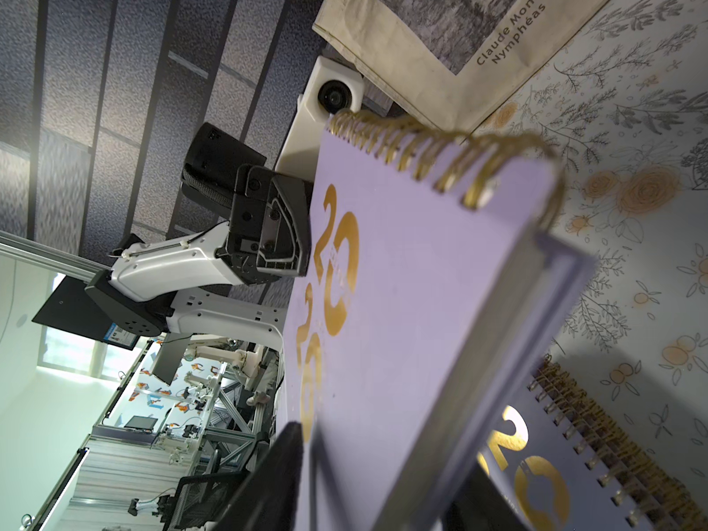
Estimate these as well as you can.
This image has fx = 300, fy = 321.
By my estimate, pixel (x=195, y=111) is 628mm from the camera.
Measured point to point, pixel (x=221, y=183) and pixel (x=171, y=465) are 3578mm apart.
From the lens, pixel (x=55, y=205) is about 681mm away.
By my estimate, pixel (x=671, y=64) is 259mm from the camera.
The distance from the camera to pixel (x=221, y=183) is 266mm.
